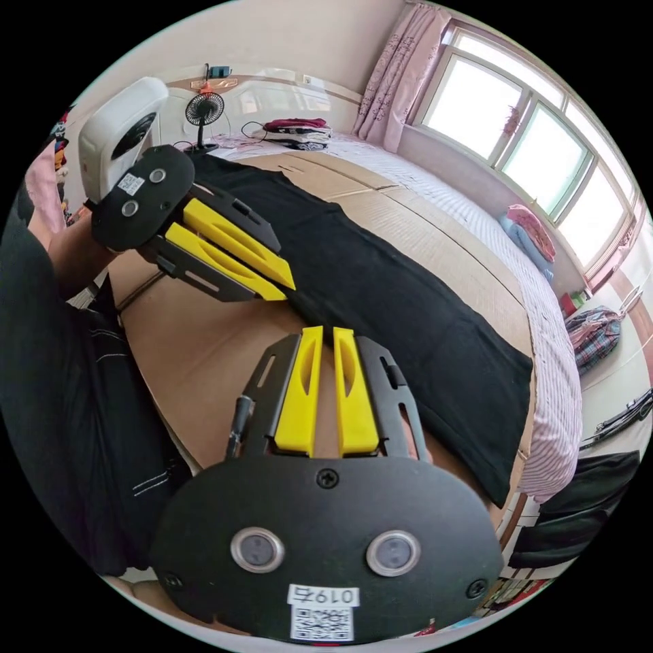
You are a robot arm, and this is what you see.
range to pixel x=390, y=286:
32.1 centimeters
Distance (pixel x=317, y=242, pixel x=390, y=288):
15.9 centimeters
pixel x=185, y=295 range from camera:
24.1 centimeters
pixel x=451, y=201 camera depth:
113.4 centimeters
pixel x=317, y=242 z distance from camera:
33.7 centimeters
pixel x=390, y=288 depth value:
31.7 centimeters
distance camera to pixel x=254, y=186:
42.1 centimeters
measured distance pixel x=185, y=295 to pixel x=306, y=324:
19.5 centimeters
